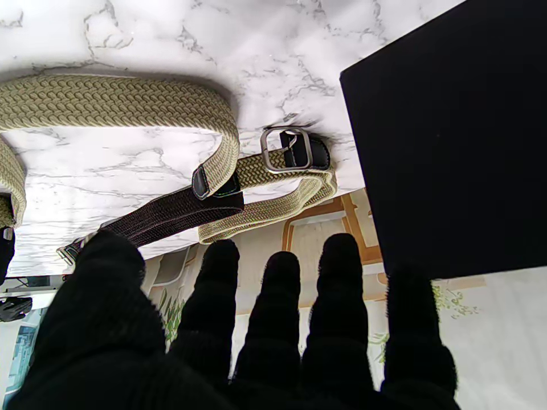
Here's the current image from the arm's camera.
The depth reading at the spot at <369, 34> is 19 centimetres.
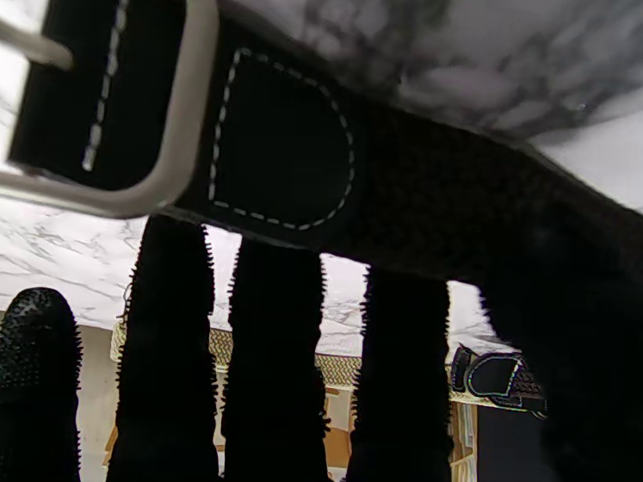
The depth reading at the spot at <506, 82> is 10 centimetres.
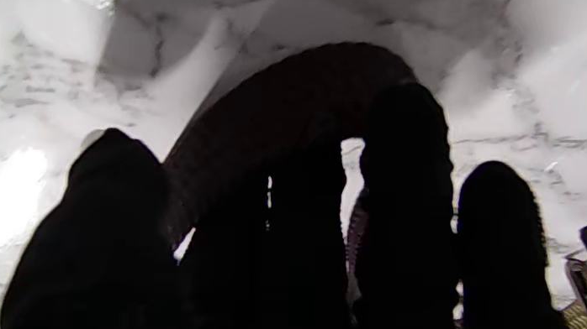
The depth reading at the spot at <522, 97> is 14 centimetres.
